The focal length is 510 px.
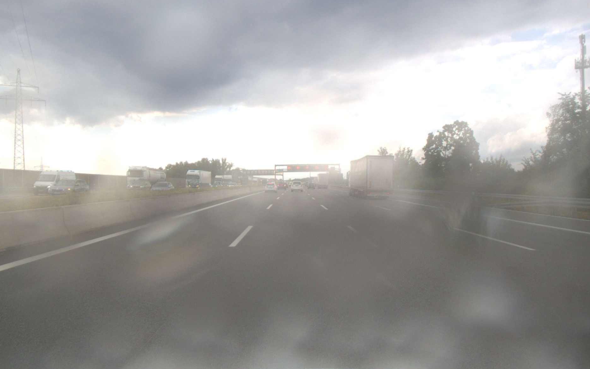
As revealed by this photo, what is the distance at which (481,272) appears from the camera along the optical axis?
8687 mm

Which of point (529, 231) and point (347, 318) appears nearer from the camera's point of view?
point (347, 318)

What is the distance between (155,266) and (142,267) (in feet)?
0.83

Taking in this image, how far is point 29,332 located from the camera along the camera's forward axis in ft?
17.3

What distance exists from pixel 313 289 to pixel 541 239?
378 inches

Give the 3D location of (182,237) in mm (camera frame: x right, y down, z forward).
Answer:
(-3151, 1405, 14359)

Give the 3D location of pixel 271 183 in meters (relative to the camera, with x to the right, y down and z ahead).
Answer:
(-3.43, -0.19, 75.23)

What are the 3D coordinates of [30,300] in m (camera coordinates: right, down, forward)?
(-3.47, 1.44, 6.79)

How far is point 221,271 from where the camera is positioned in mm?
8922

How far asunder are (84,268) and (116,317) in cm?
368

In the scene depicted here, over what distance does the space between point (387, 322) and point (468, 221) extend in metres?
15.7

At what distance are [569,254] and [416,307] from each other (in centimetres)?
654

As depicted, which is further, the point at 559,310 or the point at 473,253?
the point at 473,253

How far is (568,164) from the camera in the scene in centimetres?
3465

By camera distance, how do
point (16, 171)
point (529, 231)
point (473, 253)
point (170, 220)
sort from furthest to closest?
point (16, 171) > point (170, 220) > point (529, 231) > point (473, 253)

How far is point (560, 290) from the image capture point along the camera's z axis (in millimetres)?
7279

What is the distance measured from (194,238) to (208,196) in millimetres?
25528

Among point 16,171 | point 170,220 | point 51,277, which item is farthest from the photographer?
point 16,171

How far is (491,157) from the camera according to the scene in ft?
175

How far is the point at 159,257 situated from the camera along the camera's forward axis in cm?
1047

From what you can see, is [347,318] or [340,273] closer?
[347,318]

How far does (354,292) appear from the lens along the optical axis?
7099 mm

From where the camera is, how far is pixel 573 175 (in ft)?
112
